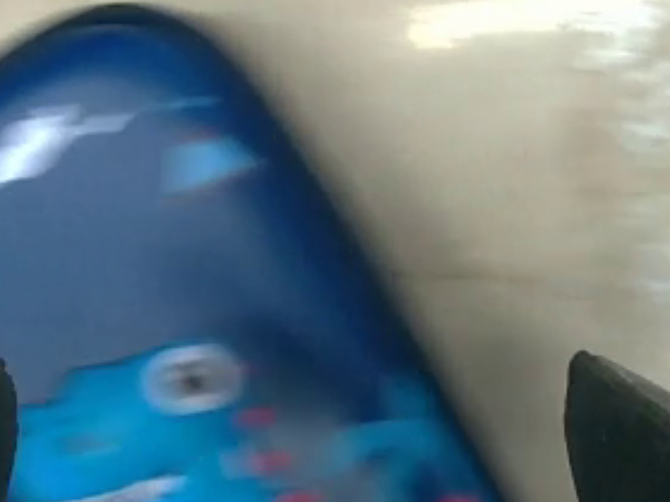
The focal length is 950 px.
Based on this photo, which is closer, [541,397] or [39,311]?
[39,311]

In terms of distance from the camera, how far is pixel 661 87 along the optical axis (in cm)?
19.4

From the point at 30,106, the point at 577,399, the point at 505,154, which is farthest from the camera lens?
the point at 505,154

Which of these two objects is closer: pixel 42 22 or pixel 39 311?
pixel 39 311

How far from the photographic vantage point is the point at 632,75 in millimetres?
195

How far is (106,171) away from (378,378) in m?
0.063

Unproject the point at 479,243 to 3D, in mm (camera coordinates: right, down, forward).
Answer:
(31, -2, 206)

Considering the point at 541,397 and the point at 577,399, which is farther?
the point at 541,397

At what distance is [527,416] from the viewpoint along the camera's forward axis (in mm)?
209

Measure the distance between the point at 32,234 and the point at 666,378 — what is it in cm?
13.3

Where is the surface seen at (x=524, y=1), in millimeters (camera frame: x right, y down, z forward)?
(39, -52, 197)

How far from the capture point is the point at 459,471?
180 mm

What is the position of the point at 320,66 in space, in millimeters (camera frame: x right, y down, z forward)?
(-3, -40, 207)

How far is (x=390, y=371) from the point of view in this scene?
0.178 meters

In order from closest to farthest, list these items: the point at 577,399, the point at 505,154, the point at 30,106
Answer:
the point at 577,399 → the point at 30,106 → the point at 505,154

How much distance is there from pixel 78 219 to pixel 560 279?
0.101 m

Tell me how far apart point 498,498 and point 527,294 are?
4.5 cm

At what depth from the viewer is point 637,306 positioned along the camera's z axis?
20.1cm

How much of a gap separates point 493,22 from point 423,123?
0.025 m

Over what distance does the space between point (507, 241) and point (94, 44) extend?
9.4 cm

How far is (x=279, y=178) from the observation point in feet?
0.583

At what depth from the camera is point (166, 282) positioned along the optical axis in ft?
0.564

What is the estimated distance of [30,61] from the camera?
0.176 m
